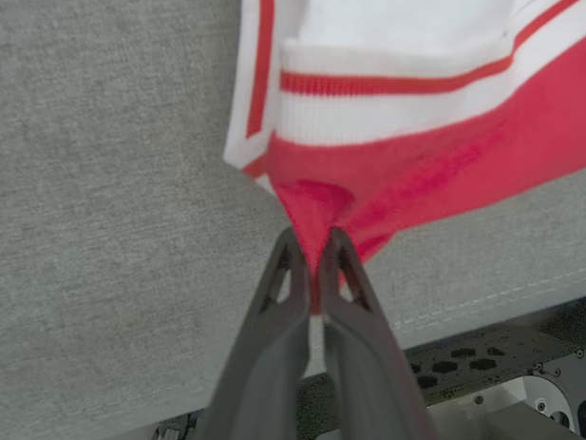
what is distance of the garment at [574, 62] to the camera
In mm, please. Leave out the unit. 152
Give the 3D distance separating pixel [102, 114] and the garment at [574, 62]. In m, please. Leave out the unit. 0.156
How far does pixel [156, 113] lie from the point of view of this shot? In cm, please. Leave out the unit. 14.4
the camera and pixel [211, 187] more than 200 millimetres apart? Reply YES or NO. NO
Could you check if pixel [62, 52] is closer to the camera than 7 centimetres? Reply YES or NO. NO
